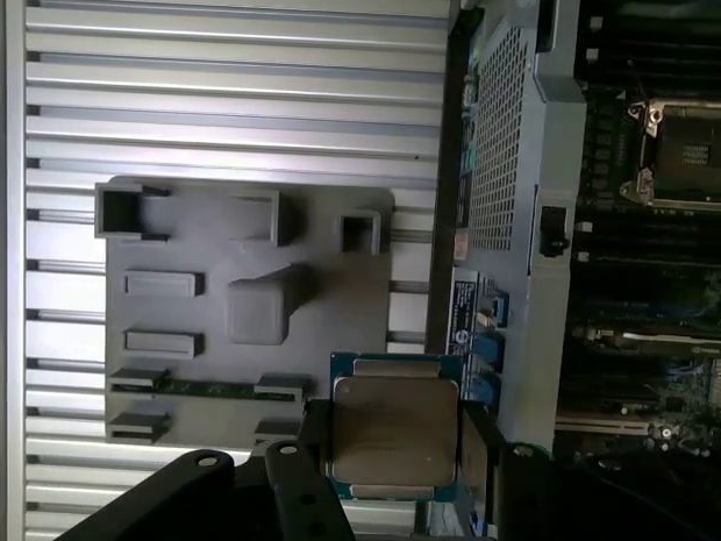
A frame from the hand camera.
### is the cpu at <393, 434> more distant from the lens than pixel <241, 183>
No

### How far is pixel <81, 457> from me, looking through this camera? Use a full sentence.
The depth of pixel <81, 457> is 37 centimeters.

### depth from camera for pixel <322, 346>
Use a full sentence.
The distance from the camera to pixel <322, 346> is 35 centimeters.

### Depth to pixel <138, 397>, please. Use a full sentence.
The distance between the lens and pixel <138, 397> is 33 centimeters.

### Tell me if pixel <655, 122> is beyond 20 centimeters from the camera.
Yes

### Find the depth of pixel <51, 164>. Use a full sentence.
Along the camera's viewing axis, pixel <51, 164> is 35 centimeters out.

